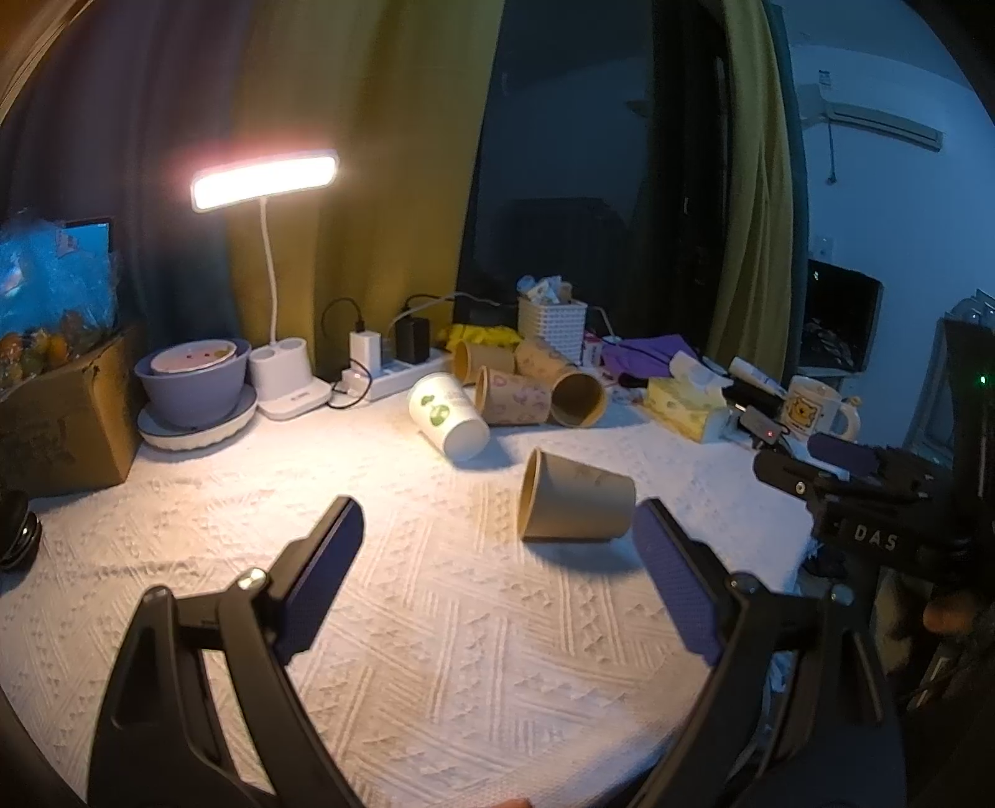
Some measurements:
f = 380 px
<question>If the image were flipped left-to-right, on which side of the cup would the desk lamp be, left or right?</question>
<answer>right</answer>
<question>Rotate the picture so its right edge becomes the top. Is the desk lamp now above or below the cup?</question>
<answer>below</answer>
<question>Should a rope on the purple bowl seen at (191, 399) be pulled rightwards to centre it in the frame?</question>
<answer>yes</answer>
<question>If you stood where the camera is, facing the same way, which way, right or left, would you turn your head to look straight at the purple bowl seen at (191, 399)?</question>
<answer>left</answer>
